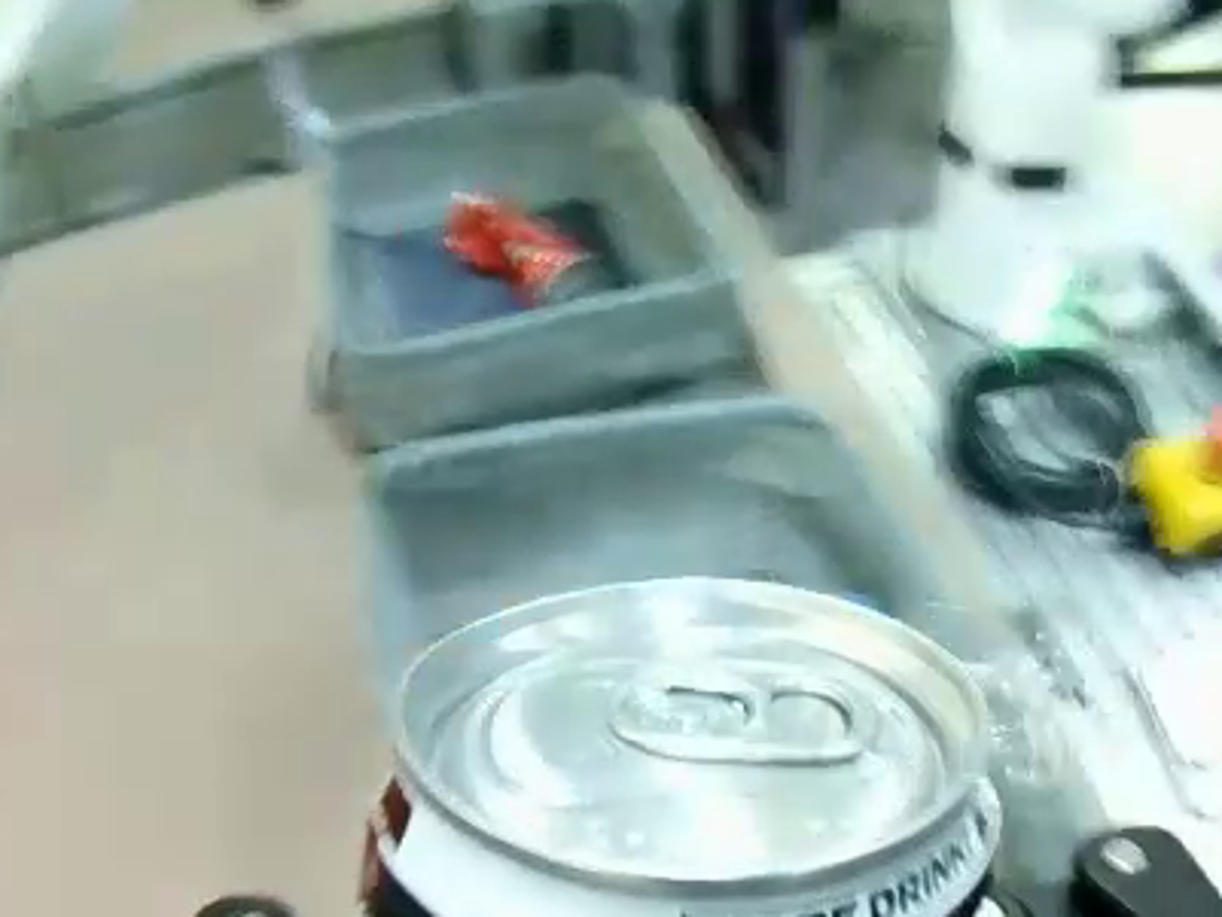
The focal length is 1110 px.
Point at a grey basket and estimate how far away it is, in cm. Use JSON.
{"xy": [702, 488], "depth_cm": 52.9}
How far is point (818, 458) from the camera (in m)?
0.511
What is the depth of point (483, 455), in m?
0.475
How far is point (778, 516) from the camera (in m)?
0.535
